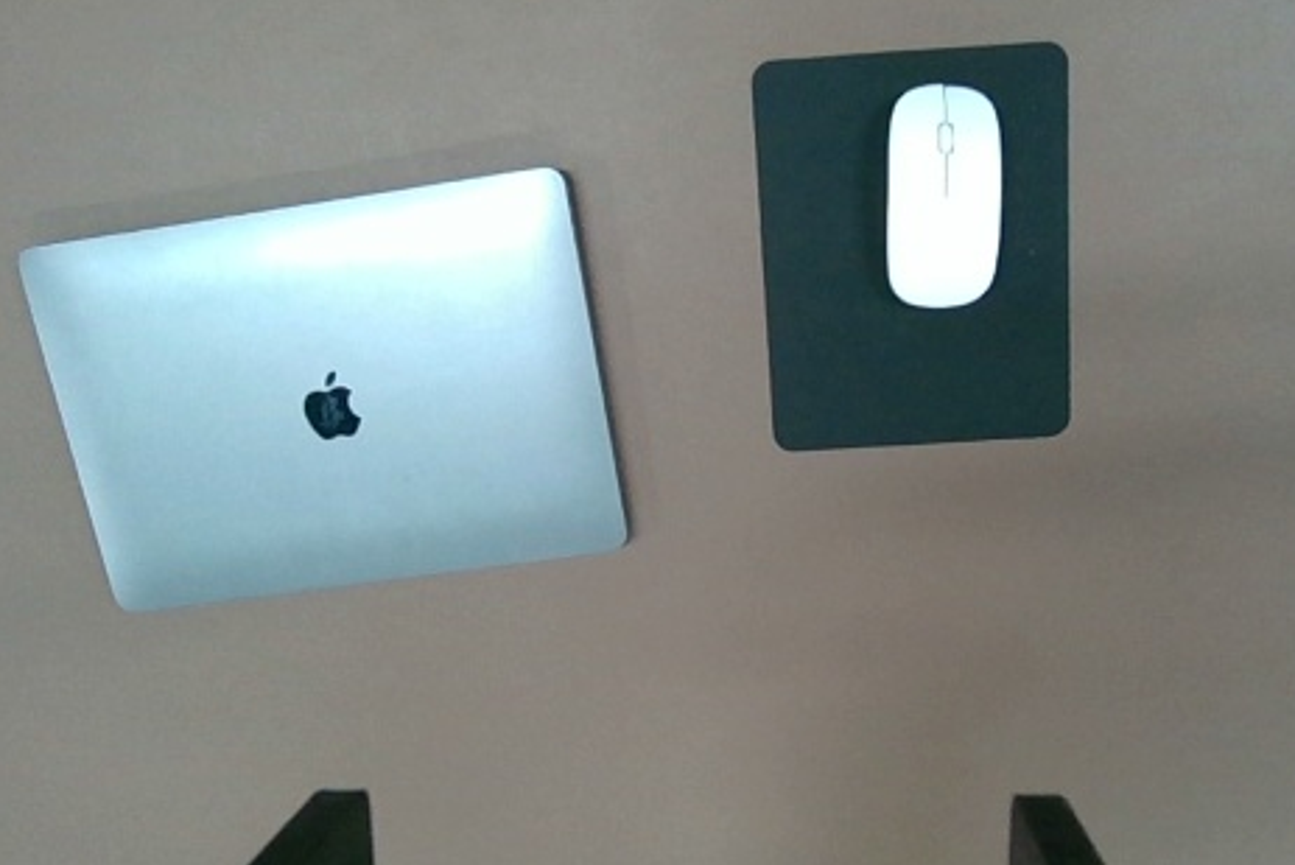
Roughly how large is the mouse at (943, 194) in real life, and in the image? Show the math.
Actual size: about 11.2 cm
Edge pixels: (943, 85), (943, 306)
Apparent size = 306 - 85 = 221 px
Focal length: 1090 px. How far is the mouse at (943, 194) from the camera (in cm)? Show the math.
Distance = focal length * actual size / apparent size = 1090 * 11.2 / 221 = 55.2 cm
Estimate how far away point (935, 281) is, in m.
0.57
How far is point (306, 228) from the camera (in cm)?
58.1
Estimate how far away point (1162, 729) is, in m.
0.64
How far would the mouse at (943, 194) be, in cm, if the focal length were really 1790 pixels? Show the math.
Distance = focal length * actual size / apparent size = 1790 * 11.2 / 221 = 90.7 cm
